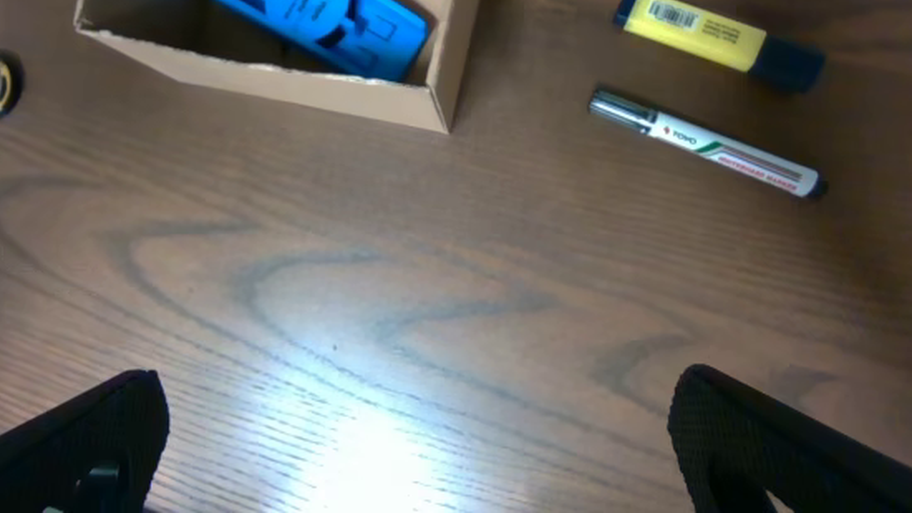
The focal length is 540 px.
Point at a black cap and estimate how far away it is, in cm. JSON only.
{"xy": [788, 65], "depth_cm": 30.1}
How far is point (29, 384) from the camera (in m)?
0.37
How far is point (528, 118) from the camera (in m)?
0.34
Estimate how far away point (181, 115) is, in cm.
36.7
